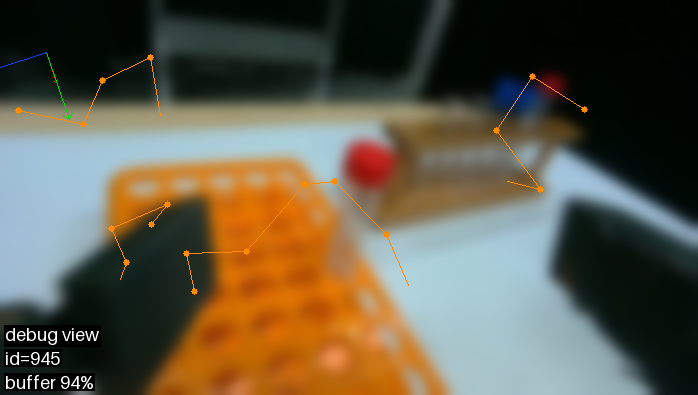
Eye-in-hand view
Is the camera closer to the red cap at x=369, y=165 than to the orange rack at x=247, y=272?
yes

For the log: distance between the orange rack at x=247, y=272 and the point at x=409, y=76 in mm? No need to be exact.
2838

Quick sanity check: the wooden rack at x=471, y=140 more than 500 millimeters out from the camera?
no

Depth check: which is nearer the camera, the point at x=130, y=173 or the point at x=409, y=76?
point at x=130, y=173

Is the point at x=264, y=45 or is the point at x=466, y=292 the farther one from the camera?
point at x=264, y=45

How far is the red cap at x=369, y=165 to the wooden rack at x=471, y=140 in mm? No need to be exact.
168

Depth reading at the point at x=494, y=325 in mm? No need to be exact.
251

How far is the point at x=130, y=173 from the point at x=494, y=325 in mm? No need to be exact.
260

